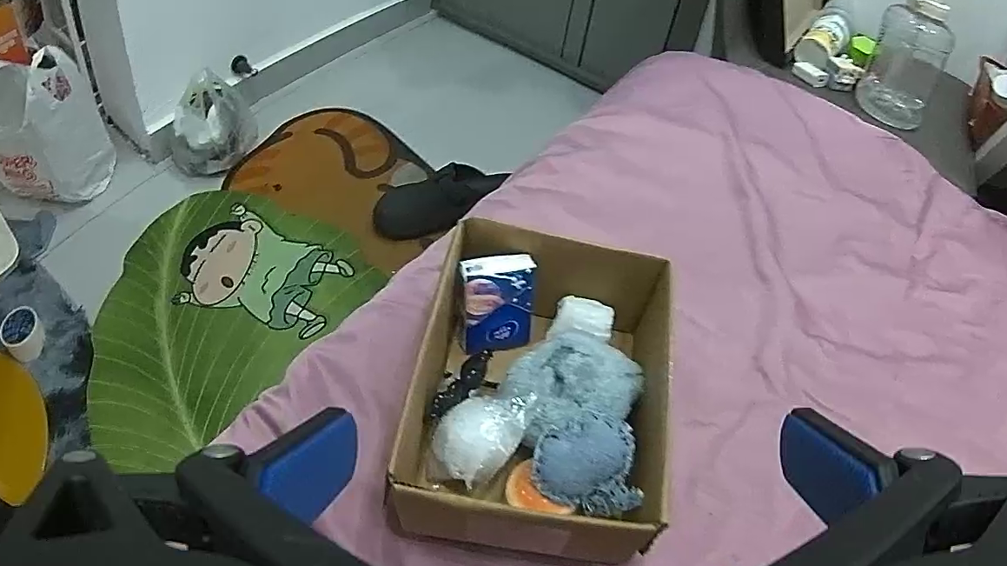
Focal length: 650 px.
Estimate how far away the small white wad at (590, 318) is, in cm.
47.4
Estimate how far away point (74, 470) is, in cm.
7.1
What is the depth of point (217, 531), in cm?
7.4
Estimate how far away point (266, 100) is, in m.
1.349
